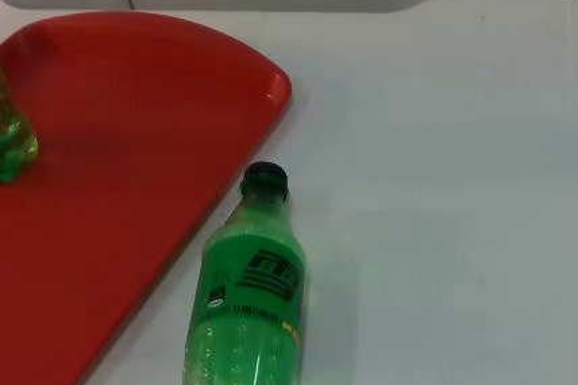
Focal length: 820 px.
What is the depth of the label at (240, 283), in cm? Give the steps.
Real size ≈ 5.6 cm
Edge pixels: (201, 278), (301, 292)
Apparent size = √((301 - 201)² + (292 - 278)²) = 101 px
Depth = focal length · real size / apparent size = 820 · 5.6 / 101 = 45.5 cm
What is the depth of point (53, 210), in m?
0.573
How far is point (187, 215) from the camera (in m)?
0.563
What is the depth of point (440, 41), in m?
0.689
